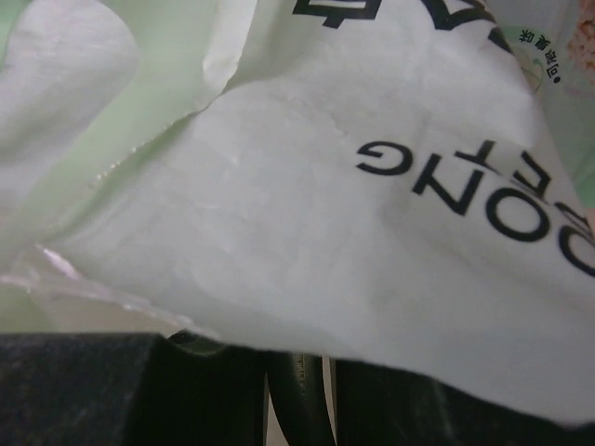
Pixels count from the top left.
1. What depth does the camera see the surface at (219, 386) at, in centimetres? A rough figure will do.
5
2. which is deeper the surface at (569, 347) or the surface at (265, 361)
surface at (265, 361)
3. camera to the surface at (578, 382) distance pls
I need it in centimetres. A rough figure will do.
3
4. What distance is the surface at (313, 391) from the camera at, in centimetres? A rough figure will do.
10
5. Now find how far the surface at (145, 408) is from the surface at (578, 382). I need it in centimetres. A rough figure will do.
4
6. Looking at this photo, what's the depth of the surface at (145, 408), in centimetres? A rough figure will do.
4
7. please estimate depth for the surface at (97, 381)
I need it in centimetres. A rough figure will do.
3
